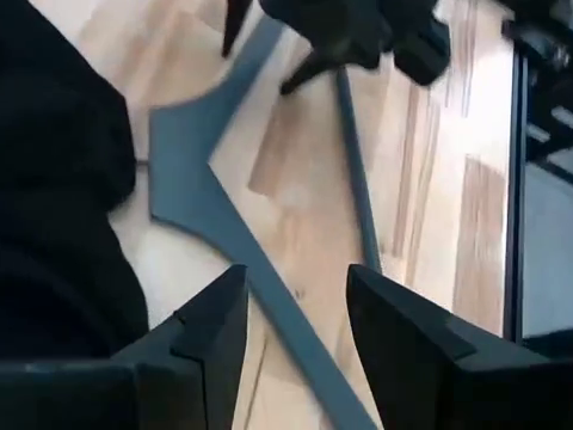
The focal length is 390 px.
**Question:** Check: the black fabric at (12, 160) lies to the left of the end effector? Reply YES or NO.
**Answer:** YES

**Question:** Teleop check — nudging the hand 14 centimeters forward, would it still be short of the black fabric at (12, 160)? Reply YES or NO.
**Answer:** NO

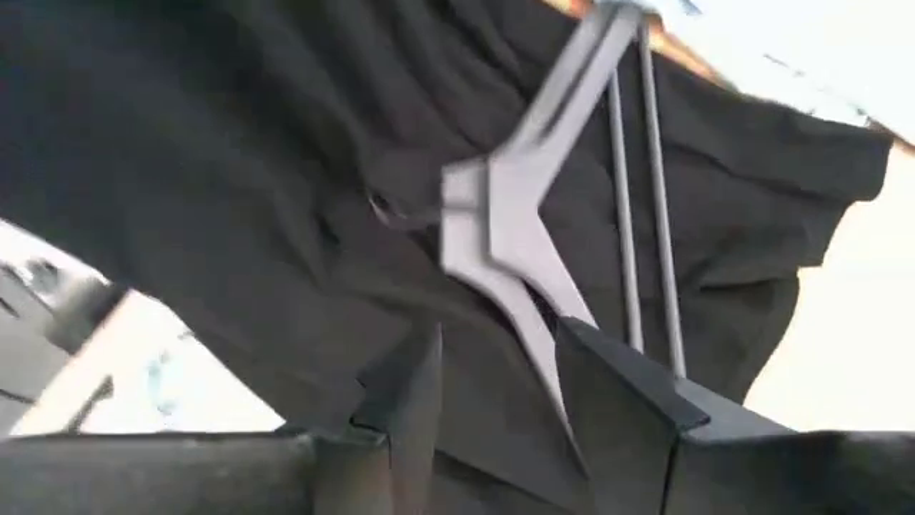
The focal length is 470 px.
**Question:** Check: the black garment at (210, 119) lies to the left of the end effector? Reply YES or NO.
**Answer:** YES

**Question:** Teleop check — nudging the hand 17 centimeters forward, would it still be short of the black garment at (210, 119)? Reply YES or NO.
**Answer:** YES

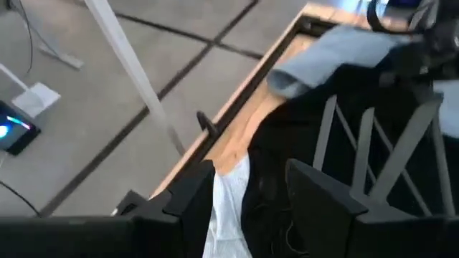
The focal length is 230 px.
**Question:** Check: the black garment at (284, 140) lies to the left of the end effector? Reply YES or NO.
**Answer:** NO

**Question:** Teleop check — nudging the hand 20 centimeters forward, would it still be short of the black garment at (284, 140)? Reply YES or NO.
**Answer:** YES

